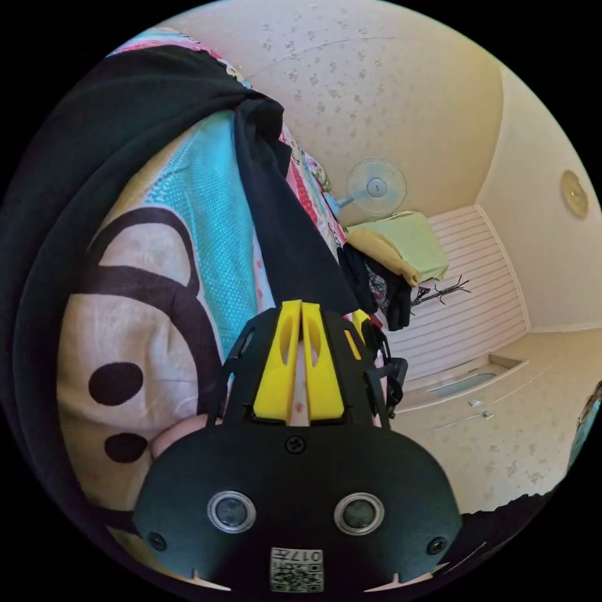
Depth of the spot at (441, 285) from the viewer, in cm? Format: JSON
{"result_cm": 200.7}
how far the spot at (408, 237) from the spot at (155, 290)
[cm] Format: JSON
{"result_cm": 254.2}
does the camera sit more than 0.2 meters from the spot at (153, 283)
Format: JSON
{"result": false}
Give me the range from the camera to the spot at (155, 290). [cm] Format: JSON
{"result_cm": 8.2}
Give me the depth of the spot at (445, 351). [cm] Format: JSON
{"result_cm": 190.3}
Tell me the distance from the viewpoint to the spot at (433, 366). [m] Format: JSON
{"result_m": 1.950}
